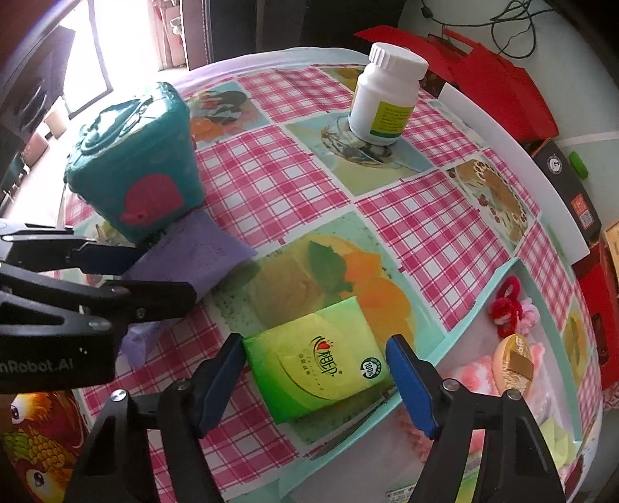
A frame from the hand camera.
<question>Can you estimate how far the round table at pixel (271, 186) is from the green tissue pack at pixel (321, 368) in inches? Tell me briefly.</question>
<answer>approx 5.3 inches</answer>
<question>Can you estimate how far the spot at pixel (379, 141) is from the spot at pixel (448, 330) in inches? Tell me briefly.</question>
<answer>approx 7.2 inches</answer>
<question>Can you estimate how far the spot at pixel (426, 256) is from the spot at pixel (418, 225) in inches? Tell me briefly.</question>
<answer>approx 1.1 inches</answer>
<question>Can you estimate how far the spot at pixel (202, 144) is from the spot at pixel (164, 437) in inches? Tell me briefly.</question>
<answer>approx 8.9 inches</answer>
